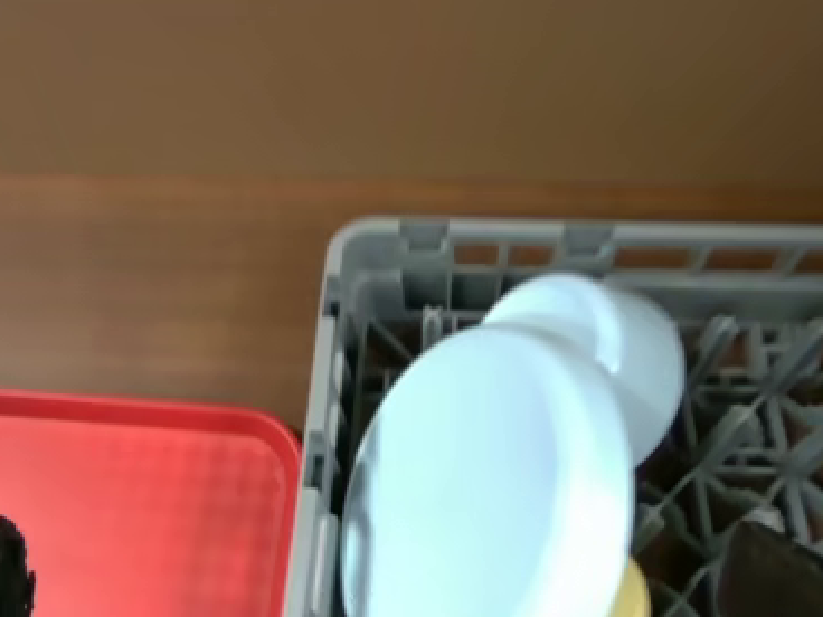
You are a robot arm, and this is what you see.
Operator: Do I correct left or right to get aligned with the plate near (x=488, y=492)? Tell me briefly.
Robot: Easy: right.
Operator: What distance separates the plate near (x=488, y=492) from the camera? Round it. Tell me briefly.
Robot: Somewhere near 12 inches.
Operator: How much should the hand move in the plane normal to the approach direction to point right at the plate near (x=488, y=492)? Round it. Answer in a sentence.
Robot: Shift 2 inches to the right and 5 inches down.
